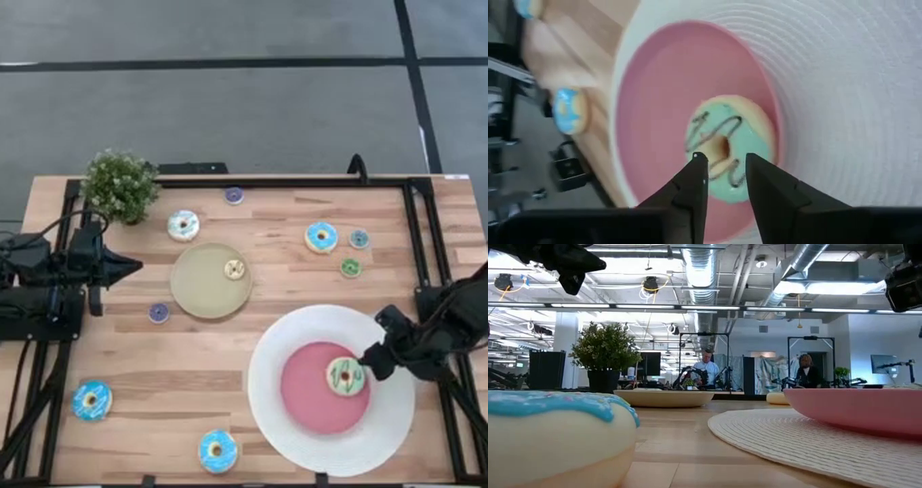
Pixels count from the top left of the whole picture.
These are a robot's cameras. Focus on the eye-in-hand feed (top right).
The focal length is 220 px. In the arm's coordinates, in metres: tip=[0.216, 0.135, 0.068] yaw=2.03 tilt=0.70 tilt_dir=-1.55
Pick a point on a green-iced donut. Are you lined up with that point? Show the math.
Green-iced donut: at (726, 157)
Spot straight below the gripper: (764, 147)
Offset right in the image ≈ -0.029 m
Offset up in the image ≈ -0.012 m
Image right, in the arm's axes = (cos(yaw), sin(yaw)) = (cos(2.03), sin(2.03)) = (-0.443, 0.896)
Image up, in the arm's axes = (-sin(yaw), cos(yaw)) = (-0.896, -0.443)
Move = offset right × image right + offset up × image up = -0.029 × (-0.443, 0.896) + (-0.012) × (-0.896, -0.443) = (0.024, -0.021) m
Goal = tip + move = (0.216, 0.135) + (0.024, -0.021) = (0.240, 0.114) m
Length of the move = √(0.024² + (-0.021)²) = 0.032 m
Lined up (within 0.02 m)? 0.032 ≥ 0.02, so no
